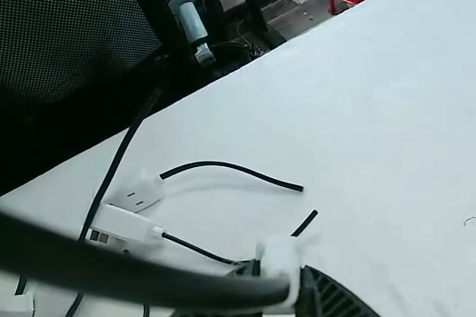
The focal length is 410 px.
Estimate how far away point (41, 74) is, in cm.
54.2
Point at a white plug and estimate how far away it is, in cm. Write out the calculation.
Position in the image: (140, 191)
Endpoints: (124, 182), (148, 206)
Apparent size = sqrt((148 - 124)^2 + (206 - 182)^2) = 34 px
Physical size: about 2.7 cm
Depth = focal length * physical size / apparent size = 410 * 2.7 / 34 = 32.6 cm
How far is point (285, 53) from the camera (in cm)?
41.7
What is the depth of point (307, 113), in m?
0.356
